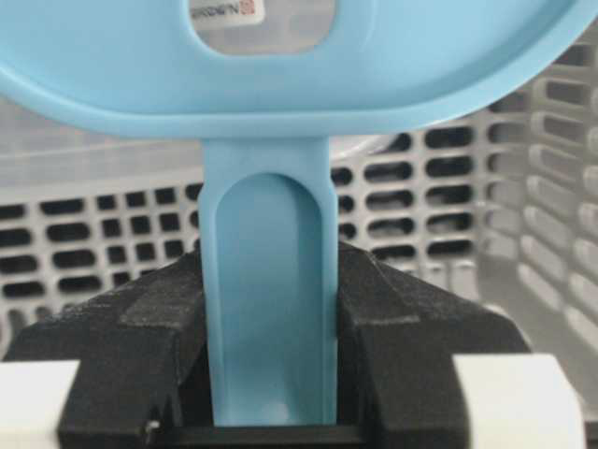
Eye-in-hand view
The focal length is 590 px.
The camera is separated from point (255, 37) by 19.3 centimeters.
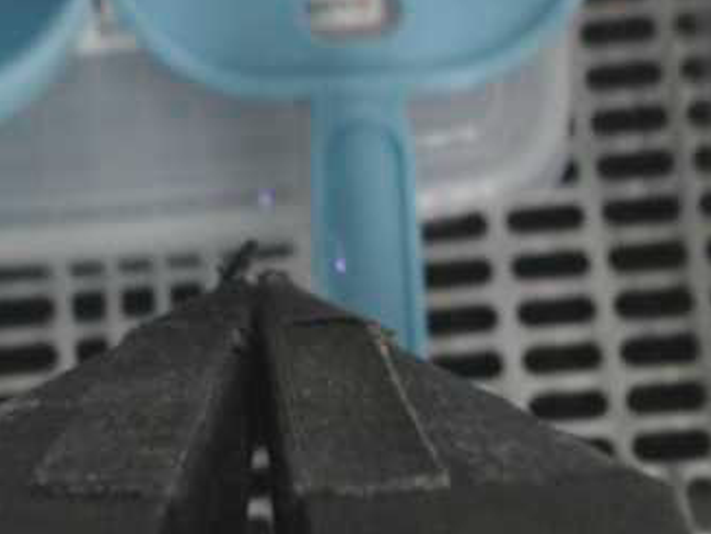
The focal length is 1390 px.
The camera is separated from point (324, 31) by 33.8 centimeters.
